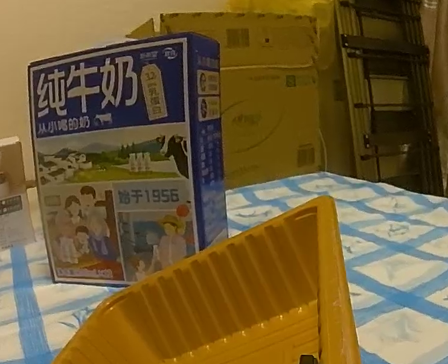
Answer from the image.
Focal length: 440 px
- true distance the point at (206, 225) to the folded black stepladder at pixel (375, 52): 1390 millimeters
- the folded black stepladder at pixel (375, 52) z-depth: 1627 millimeters
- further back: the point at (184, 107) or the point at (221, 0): the point at (221, 0)
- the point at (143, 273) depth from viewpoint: 519 millimeters
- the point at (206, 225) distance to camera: 494 millimeters
